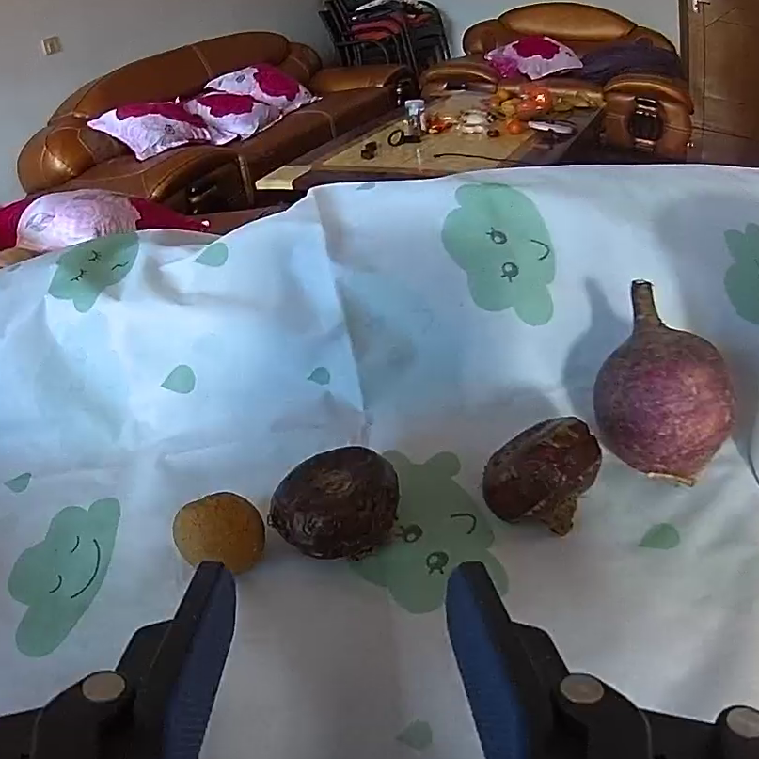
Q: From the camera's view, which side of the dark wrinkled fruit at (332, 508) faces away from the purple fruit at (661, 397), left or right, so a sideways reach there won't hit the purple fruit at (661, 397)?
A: Left
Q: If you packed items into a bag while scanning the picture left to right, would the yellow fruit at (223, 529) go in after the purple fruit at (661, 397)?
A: No
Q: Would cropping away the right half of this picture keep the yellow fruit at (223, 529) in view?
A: Yes
